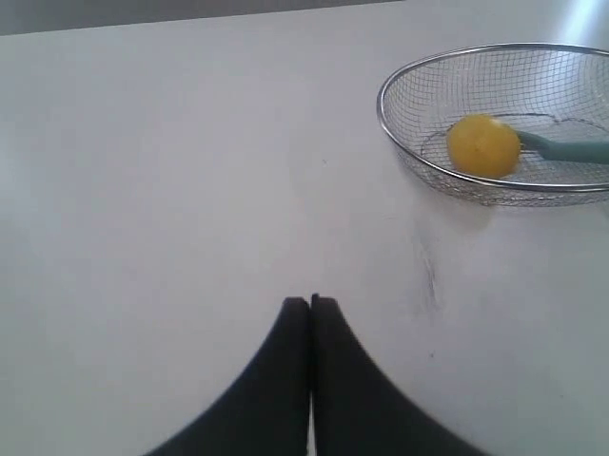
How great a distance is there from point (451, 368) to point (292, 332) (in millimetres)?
255

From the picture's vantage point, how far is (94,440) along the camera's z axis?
27.8cm

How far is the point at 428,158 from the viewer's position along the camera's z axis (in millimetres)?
469

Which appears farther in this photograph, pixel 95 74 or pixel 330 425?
pixel 95 74

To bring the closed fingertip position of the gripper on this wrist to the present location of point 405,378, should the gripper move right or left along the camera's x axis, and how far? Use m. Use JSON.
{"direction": "right", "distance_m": 0.066}

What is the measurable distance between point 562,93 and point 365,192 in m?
0.265

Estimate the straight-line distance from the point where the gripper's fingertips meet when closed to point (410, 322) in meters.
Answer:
0.239

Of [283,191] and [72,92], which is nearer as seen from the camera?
[283,191]

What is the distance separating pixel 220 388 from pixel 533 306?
0.234 meters

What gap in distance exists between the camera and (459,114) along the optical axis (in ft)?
1.685

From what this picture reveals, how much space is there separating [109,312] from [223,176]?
0.539ft

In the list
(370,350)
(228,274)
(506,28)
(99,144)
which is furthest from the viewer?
(506,28)

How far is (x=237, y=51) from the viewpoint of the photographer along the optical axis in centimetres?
62.5

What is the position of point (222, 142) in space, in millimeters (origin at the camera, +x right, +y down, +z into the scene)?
(-84, -67, 487)

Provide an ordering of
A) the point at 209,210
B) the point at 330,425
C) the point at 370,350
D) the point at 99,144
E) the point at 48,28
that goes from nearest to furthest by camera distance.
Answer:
the point at 330,425 → the point at 370,350 → the point at 209,210 → the point at 99,144 → the point at 48,28

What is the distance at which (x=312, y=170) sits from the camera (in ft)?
1.503

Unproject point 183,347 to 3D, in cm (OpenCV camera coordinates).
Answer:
(-8.2, 9.6, 32.2)

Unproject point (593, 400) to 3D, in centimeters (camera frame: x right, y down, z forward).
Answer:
(18.5, 12.4, 30.1)

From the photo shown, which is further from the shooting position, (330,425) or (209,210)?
(209,210)

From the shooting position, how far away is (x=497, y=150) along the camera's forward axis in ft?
1.317

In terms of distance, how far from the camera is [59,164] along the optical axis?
1.499 ft

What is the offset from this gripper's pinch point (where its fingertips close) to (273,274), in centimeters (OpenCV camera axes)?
(-2.5, 2.1, 24.8)

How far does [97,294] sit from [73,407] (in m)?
0.085

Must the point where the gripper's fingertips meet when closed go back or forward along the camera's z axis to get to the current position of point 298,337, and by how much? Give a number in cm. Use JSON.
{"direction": "back", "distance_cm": 2.5}

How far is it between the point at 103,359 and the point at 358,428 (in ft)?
0.967

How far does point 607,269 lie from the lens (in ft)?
1.241

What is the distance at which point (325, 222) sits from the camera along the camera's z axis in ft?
1.344
